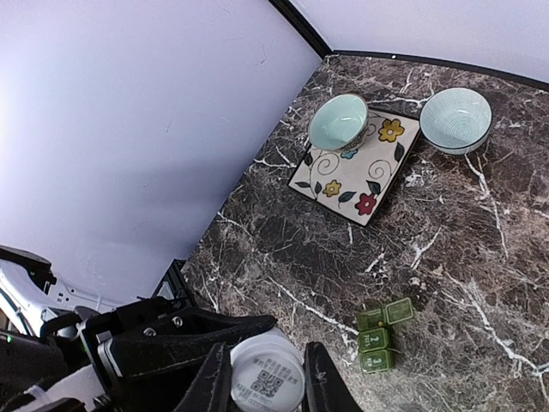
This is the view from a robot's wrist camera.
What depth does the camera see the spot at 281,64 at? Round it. 72 cm, roughly.
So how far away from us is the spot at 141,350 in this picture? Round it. 11 cm from the camera.
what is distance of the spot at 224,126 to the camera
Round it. Its depth is about 71 cm.
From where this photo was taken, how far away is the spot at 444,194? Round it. 37 cm, roughly.
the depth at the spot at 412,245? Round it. Close to 38 cm.
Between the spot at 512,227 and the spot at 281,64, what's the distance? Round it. Close to 65 cm.
